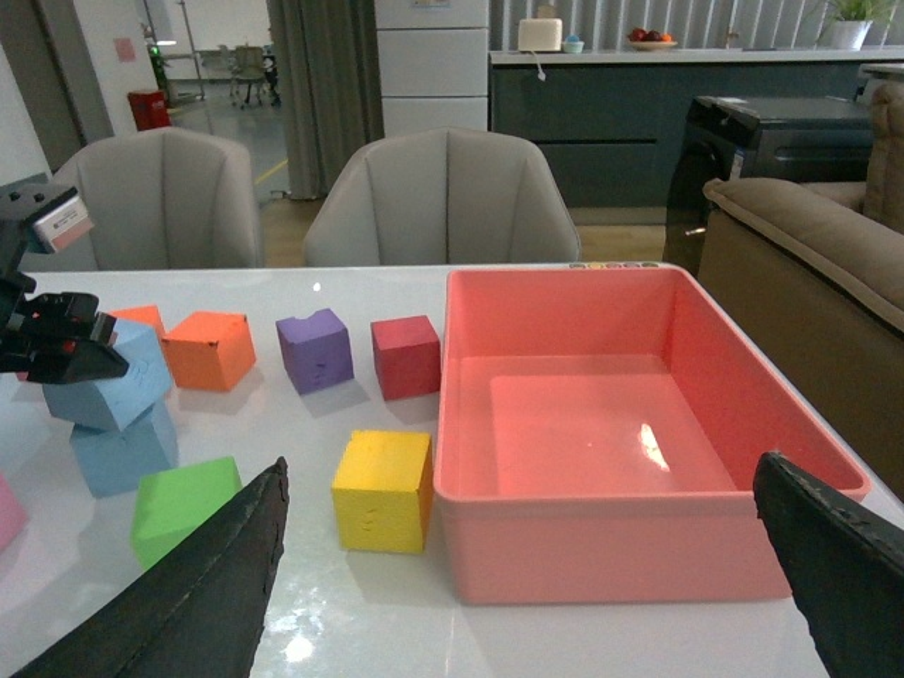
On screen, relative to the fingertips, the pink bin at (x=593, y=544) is lower.
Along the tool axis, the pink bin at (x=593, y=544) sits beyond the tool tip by 15 centimetres.
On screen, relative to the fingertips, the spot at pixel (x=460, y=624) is lower.
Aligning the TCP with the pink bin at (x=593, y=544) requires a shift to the right.
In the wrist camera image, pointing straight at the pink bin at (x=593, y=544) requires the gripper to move down.
